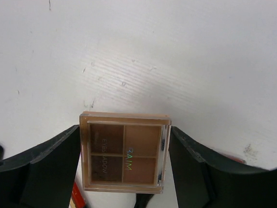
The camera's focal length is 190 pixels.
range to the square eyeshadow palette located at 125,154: 0.143 m
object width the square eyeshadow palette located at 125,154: 0.066 m
